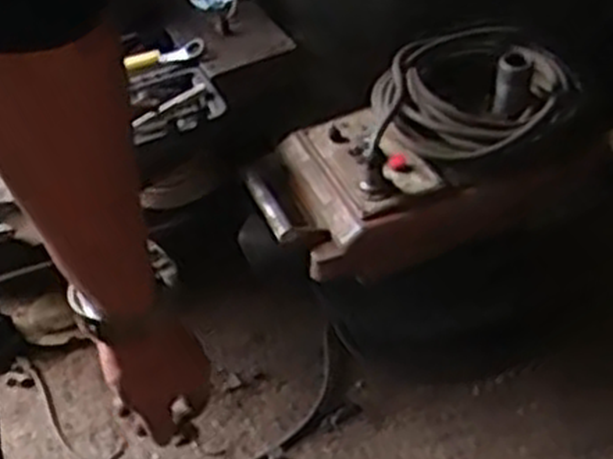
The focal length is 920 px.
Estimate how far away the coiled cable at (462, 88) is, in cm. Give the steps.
Edges: (365, 149), (584, 93)
Real size ≈ 28.2 cm
Apparent size = √((584 - 365)² + (149 - 93)²) = 226 px
Depth = focal length × real size / apparent size = 920 × 28.2 / 226 = 114.8 cm
